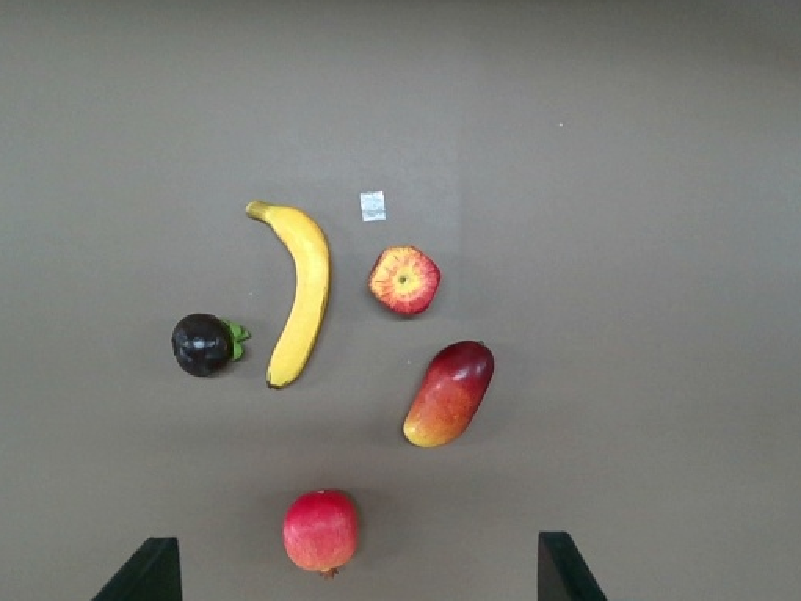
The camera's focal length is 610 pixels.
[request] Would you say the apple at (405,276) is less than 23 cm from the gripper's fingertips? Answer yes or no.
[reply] no
